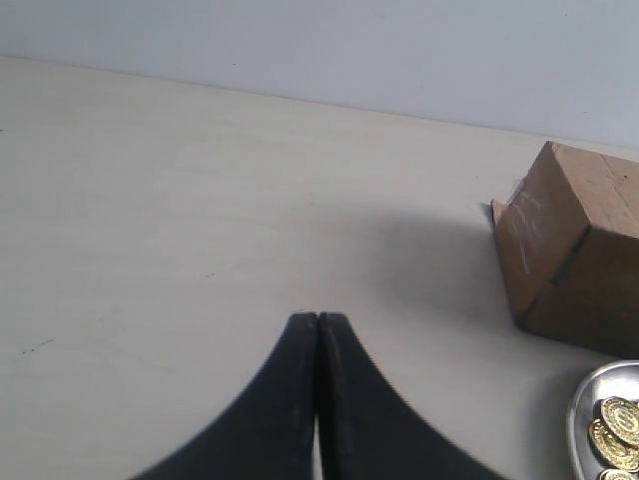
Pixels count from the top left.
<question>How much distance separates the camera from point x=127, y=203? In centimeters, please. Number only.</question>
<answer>42.8</answer>
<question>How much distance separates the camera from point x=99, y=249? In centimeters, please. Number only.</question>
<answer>37.6</answer>
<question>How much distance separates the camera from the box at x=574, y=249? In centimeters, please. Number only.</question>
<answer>33.7</answer>
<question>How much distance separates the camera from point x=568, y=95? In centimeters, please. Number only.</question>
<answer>70.0</answer>
